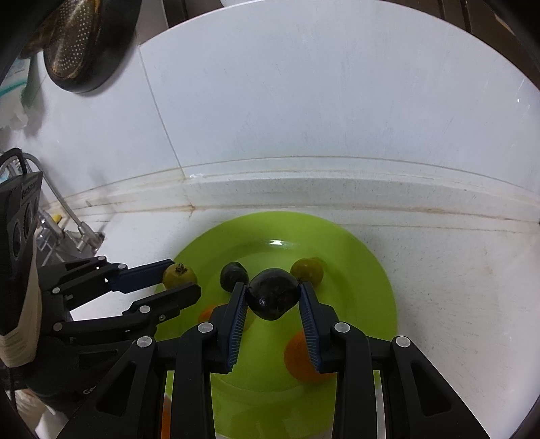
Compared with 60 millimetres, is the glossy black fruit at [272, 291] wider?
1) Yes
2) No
2)
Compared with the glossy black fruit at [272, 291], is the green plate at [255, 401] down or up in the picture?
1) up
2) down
2)
